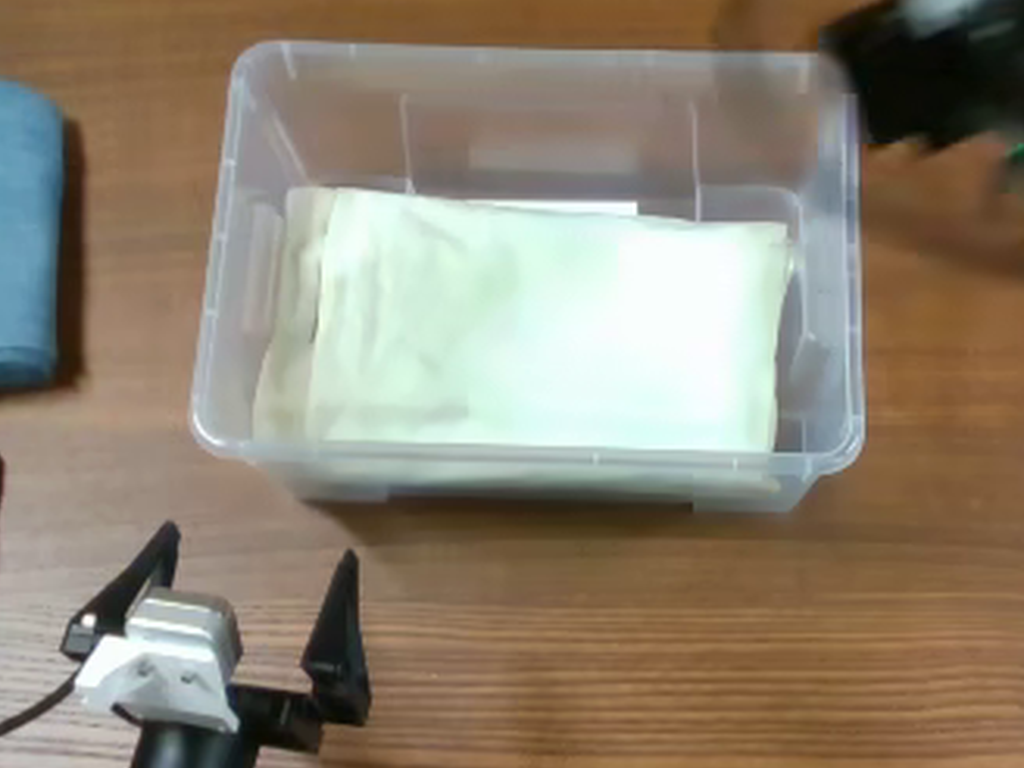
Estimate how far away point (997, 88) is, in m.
0.58
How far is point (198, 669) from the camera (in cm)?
68.9
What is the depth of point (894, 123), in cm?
66.0
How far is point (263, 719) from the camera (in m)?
0.68
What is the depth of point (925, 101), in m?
0.63
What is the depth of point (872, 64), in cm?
63.4
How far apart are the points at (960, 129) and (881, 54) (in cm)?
4.8
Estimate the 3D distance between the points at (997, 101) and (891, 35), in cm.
5.7
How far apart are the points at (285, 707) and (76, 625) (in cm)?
11.4
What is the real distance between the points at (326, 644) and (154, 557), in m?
0.11
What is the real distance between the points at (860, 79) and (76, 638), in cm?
45.4
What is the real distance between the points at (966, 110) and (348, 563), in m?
0.37
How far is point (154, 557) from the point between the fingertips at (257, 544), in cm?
5.2
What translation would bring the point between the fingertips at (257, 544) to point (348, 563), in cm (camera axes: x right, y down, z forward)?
5.0, 0.9, -1.5
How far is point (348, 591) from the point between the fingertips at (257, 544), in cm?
5.9
